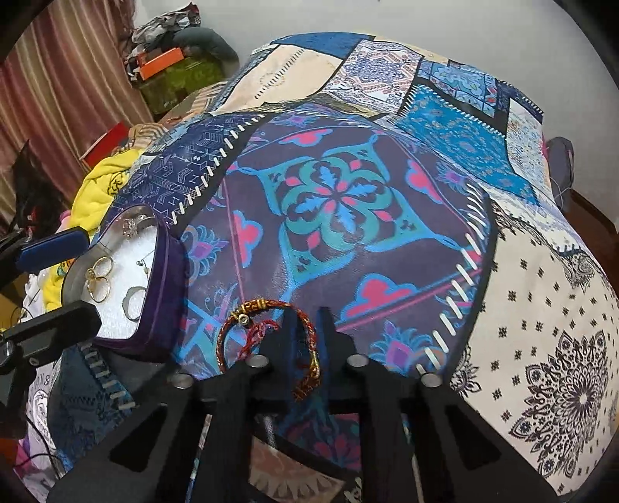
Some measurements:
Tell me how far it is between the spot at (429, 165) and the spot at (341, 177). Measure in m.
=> Around 0.074 m, point to point.
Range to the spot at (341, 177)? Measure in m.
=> Roughly 0.149 m.
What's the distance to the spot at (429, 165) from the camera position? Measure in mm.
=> Somewhere near 154 mm.
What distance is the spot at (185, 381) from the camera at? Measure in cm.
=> That's 6.4 cm.
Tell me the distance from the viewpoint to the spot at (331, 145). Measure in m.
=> Roughly 0.163 m.
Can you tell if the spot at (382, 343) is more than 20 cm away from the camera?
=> No.
